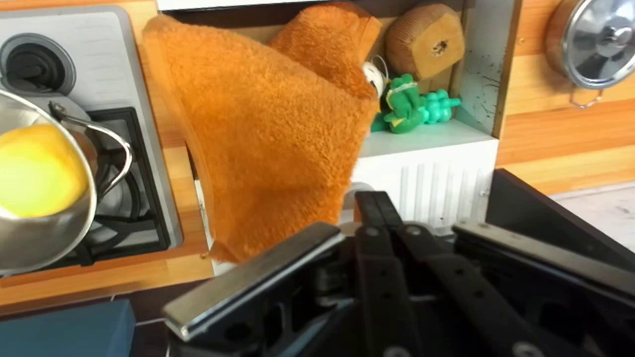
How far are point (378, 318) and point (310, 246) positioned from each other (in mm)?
40

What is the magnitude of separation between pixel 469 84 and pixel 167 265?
1.264ft

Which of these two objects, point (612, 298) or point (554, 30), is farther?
point (554, 30)

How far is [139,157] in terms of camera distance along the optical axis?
0.994 ft

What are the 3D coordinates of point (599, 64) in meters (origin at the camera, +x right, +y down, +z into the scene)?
(0.264, -0.107, 0.341)

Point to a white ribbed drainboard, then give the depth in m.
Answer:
(426, 189), 0.394 m

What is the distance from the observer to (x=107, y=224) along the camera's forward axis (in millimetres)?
307

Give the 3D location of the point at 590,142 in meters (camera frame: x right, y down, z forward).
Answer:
(0.306, -0.041, 0.408)

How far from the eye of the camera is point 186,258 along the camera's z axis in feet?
1.20

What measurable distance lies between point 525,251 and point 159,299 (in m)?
0.34

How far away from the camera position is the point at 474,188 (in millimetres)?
406

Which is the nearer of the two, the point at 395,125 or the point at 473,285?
the point at 473,285

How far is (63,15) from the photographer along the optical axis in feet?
0.86

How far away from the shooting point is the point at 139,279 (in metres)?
0.36

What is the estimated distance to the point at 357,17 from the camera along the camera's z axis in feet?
1.16

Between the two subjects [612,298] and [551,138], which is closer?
[612,298]

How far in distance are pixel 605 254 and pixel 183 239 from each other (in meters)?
0.37

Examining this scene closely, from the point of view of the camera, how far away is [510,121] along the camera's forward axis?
380mm
